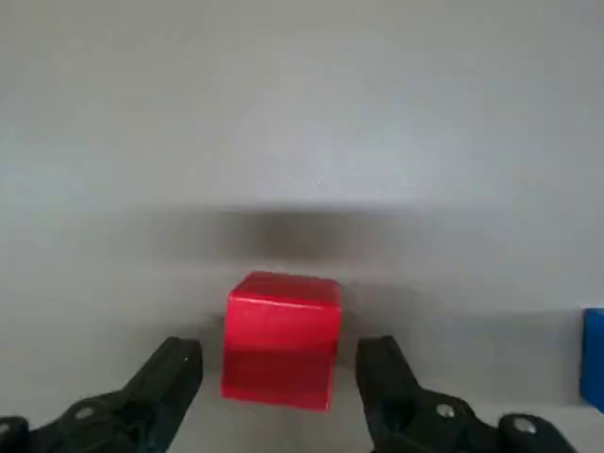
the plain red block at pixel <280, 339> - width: 4.9 cm
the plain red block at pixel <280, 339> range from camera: 15.5 cm
